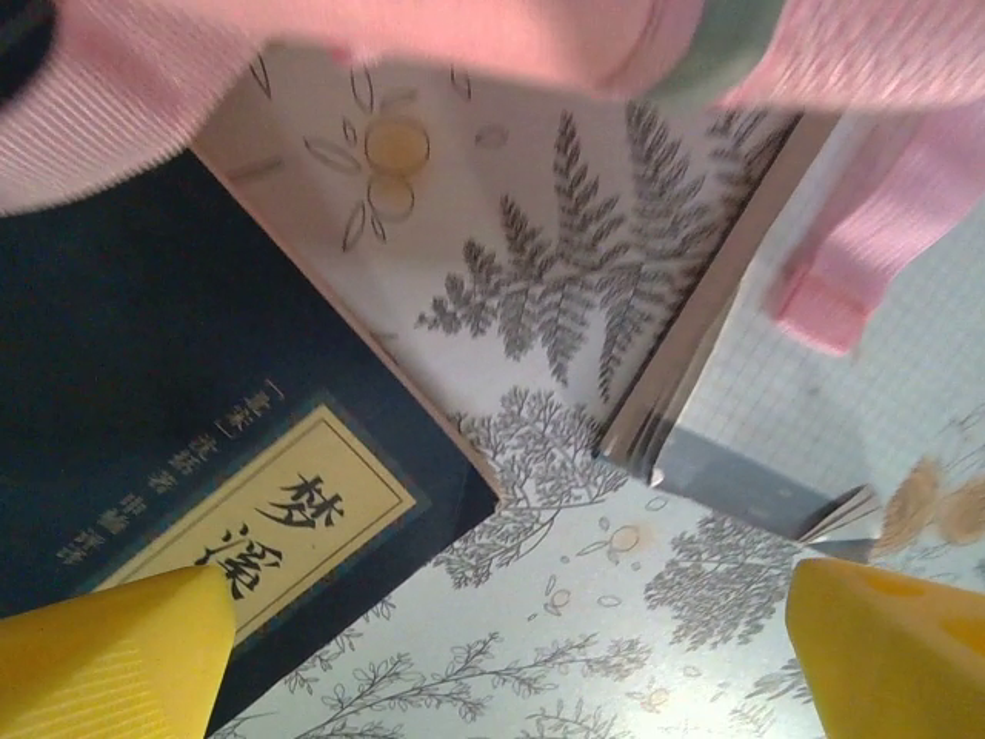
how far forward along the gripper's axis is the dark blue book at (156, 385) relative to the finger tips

3.1 cm.

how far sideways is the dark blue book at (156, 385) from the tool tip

Left by 6.7 cm.

